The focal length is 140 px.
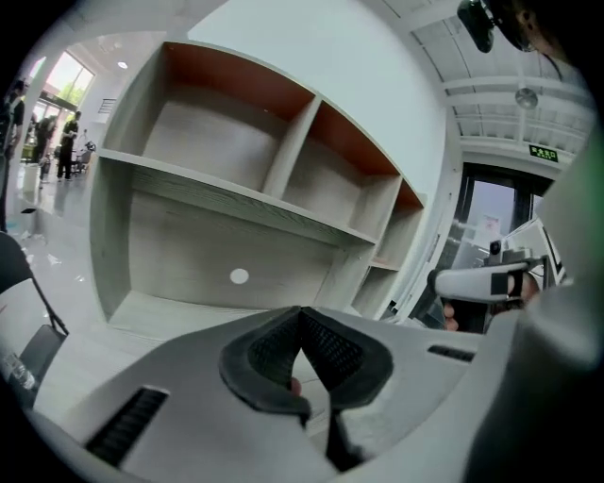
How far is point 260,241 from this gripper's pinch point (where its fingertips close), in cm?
29.1

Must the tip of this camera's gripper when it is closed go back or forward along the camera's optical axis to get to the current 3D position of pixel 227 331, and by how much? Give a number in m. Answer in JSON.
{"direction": "back", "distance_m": 0.051}

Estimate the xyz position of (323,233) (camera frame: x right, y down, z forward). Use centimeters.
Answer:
(7.2, -1.8, 42.9)

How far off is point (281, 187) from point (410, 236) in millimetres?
566

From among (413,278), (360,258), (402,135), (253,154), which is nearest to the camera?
(253,154)

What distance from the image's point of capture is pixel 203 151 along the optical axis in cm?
24.8

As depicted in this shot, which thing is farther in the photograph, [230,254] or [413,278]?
[413,278]

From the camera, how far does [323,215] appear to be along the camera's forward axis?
427 mm

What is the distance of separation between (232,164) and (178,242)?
0.23m

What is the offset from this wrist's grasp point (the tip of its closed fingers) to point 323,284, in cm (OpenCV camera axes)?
(8.1, 11.7, 40.7)

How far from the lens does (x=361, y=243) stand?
414 millimetres

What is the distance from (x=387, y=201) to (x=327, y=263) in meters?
0.28

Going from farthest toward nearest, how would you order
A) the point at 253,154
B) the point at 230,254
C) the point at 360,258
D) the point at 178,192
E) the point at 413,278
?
the point at 413,278, the point at 360,258, the point at 230,254, the point at 253,154, the point at 178,192

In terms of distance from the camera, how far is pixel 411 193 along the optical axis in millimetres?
417

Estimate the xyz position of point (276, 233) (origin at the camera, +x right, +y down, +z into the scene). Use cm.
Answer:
(-6.4, -1.6, 38.4)

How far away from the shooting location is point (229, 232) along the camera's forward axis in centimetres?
33.1

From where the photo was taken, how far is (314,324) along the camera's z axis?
0.272ft

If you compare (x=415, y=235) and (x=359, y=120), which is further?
(x=415, y=235)

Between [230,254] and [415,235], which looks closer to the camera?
[230,254]

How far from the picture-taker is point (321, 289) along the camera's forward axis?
519 mm

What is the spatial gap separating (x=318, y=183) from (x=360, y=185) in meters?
0.17

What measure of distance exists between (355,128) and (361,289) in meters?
0.65

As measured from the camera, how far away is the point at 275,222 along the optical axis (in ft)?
1.17

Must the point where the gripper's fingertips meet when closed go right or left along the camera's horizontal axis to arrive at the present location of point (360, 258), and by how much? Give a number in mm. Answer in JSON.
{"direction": "right", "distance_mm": 177}

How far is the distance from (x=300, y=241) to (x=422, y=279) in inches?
73.15

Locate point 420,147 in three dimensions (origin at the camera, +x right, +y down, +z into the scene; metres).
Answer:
(0.655, -0.498, 0.552)

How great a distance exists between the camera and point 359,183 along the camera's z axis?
44.7 cm
